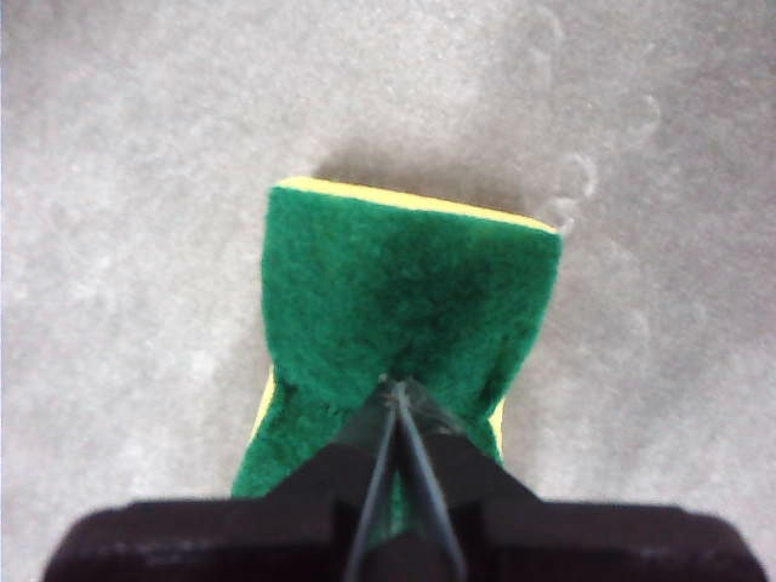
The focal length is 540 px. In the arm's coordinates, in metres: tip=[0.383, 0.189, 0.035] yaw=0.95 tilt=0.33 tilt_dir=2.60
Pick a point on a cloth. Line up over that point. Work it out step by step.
Cloth: at (412, 285)
Going straight down, the gripper lands at: (398, 375)
Error right in the picture ≈ 0.004 m
Error up in the picture ≈ 0.027 m
Picture right, in the arm's axes = (cos(yaw), sin(yaw)) = (cos(0.95), sin(0.95)) = (0.582, 0.813)
Picture up, in the arm's axes = (-sin(yaw), cos(yaw)) = (-0.813, 0.582)
Move = error right · picture right + error up · picture up = 0.004 · (0.582, 0.813) + 0.027 · (-0.813, 0.582) = (-0.020, 0.019) m
New position = tip + move = (0.383, 0.189) + (-0.020, 0.019) = (0.363, 0.208) m
Length of the move = √((-0.020)² + 0.019²) = 0.028 m
Lined up to begin with (within 0.02 m)? 0.028 ≥ 0.02, so no
